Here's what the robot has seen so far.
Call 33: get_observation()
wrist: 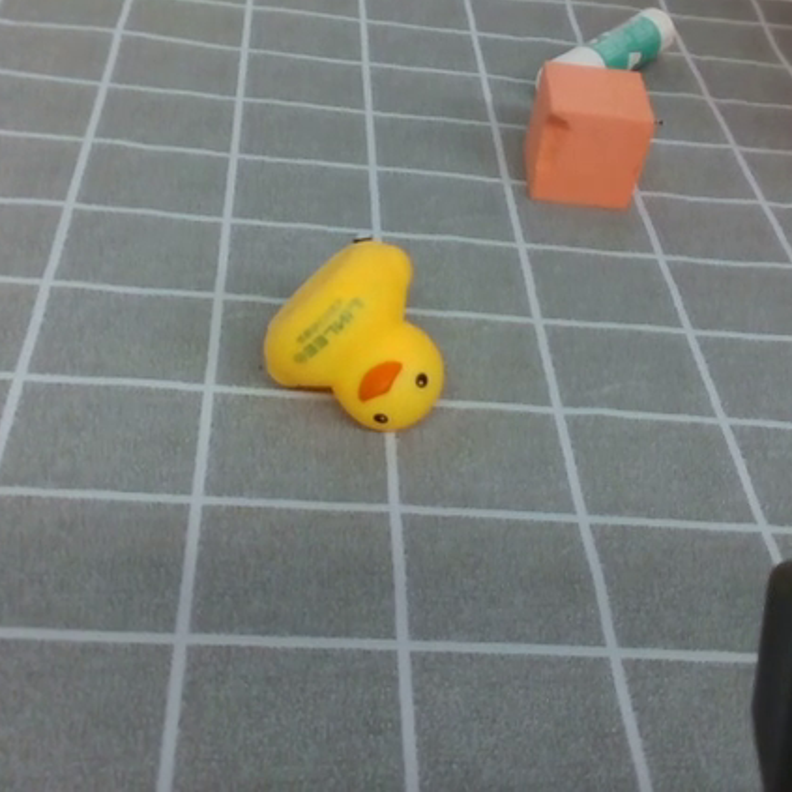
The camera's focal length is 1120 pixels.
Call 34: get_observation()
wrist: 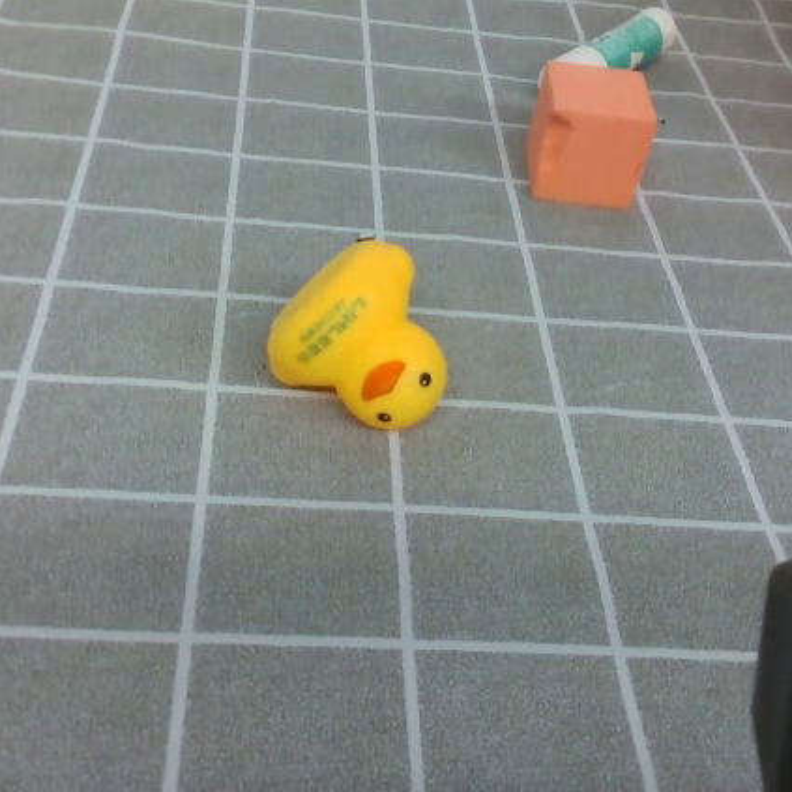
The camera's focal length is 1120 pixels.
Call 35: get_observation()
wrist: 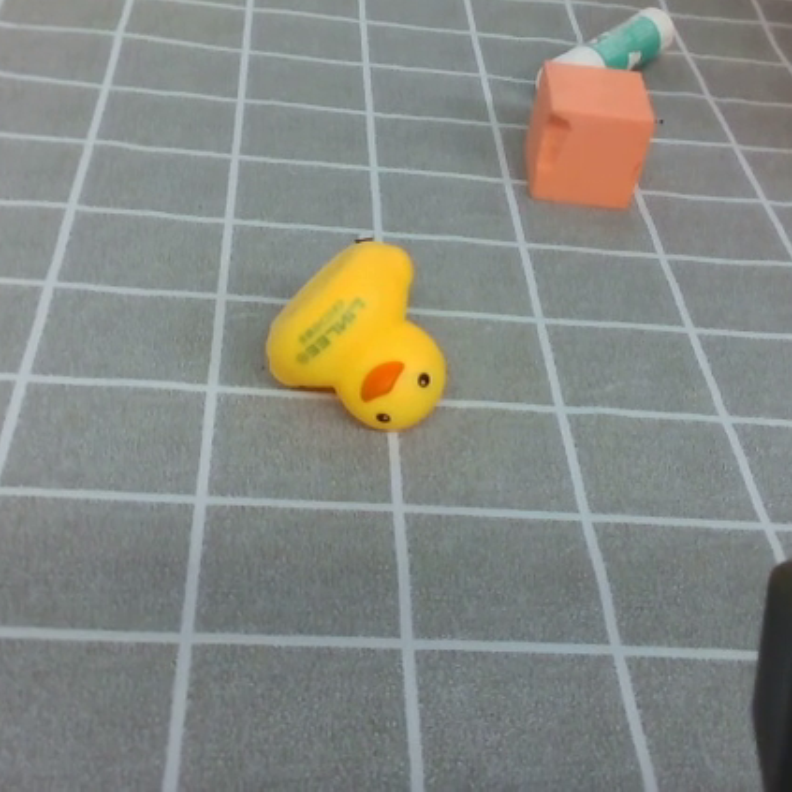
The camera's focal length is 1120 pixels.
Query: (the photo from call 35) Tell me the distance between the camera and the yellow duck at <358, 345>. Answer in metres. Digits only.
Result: 0.297
